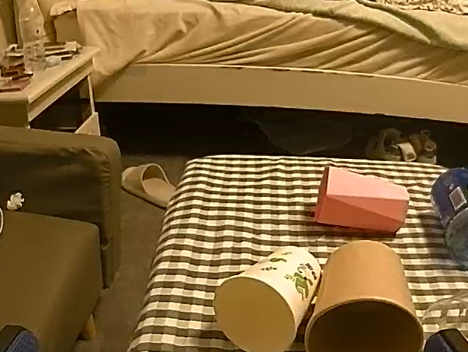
<question>To drag the brown paper cup located at [362, 331] away from the white printed paper cup located at [262, 303], should I pull it rightward in the picture?</question>
<answer>yes</answer>
<question>If the brown paper cup located at [362, 331] should be pushed away from the white printed paper cup located at [262, 303], do the fingers go on its right or left side in the camera image?</question>
<answer>left</answer>
<question>Which side of the photo is the pink box located at [359, 201] not on, left or right?</question>
<answer>left</answer>
<question>If you covered the right half of this photo with your hand, would most of the pink box located at [359, 201] still be visible?</question>
<answer>no</answer>
